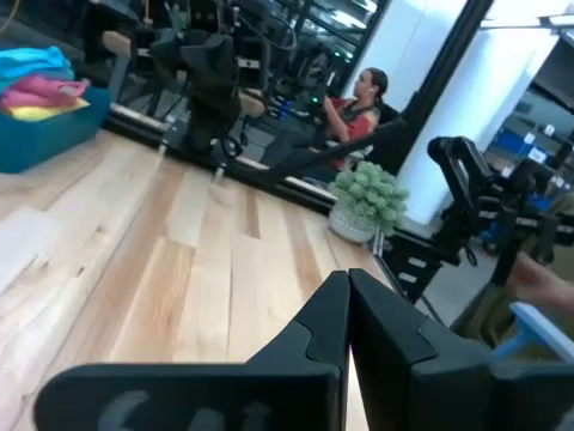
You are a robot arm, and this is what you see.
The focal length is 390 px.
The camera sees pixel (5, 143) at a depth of 421 mm.
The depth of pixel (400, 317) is 72 mm.
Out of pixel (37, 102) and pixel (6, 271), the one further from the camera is pixel (37, 102).
